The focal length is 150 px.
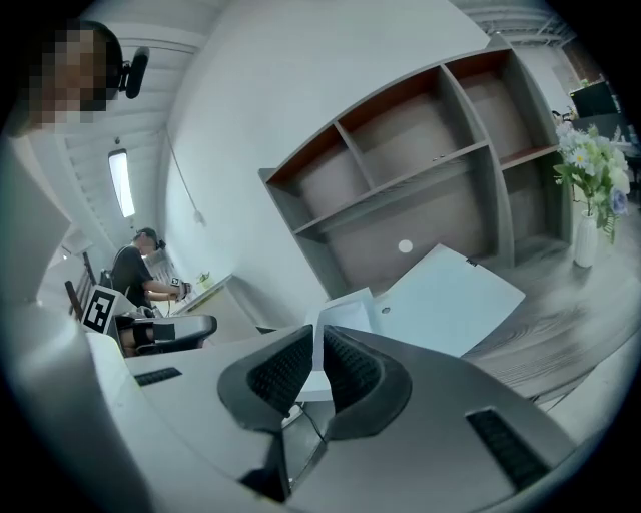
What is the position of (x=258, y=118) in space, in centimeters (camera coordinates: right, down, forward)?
(-28.4, -61.5, 52.4)

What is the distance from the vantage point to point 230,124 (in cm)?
59.6

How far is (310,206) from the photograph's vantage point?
23.97 inches

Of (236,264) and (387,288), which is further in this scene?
(236,264)

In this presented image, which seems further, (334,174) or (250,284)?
(250,284)

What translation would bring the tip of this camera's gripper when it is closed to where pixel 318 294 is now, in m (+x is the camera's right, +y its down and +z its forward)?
(-0.006, 0.172, 0.723)

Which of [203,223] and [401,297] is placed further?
[203,223]

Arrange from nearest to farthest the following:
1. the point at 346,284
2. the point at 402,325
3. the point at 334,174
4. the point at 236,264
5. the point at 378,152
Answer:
1. the point at 402,325
2. the point at 378,152
3. the point at 334,174
4. the point at 346,284
5. the point at 236,264

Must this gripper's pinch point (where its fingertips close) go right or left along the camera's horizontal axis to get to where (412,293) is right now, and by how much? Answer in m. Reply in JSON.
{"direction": "right", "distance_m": 0.276}

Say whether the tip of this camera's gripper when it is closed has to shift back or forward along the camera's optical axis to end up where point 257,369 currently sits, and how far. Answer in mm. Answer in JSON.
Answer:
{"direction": "back", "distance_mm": 53}

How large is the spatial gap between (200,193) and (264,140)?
824 mm

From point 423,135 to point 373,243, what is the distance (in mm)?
399

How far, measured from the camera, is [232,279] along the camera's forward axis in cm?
127.8

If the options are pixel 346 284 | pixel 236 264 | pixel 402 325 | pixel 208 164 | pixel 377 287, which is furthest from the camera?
pixel 236 264

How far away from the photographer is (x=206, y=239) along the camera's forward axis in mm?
1232

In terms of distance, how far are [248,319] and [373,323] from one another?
0.878 m

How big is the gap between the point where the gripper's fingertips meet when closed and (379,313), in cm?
40.8

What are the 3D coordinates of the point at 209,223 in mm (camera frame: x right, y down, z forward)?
(-929, -249, 1086)

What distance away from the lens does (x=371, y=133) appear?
39.0 cm

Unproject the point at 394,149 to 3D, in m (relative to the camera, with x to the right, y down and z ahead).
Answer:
(0.223, -0.319, 0.385)

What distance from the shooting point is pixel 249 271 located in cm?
106.7

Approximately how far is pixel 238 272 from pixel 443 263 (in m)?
1.309

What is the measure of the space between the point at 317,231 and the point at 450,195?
0.497 meters

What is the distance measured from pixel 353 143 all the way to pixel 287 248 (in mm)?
572

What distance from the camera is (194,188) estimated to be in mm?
1000

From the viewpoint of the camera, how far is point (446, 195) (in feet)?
1.219

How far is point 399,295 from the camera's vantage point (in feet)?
1.451
